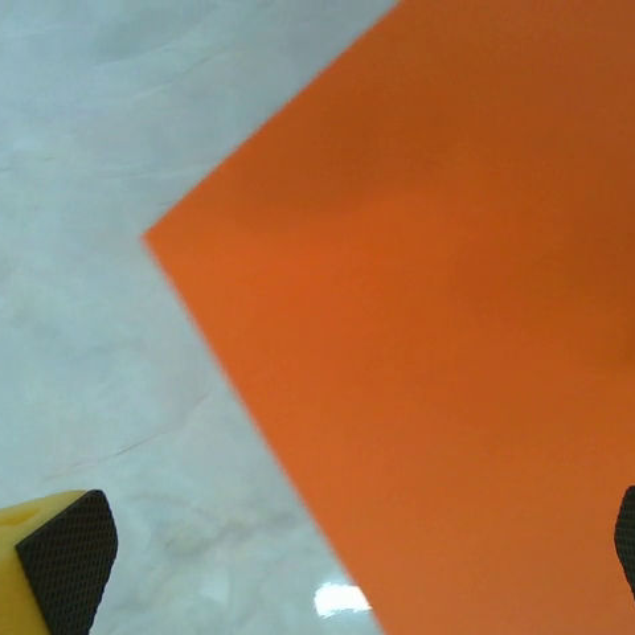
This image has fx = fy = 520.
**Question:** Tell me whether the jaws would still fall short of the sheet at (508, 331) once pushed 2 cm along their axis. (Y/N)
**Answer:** Y

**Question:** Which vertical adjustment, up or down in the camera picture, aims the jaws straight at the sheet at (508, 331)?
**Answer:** Looks like up.

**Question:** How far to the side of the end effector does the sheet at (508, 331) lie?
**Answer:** 3.6 cm right.

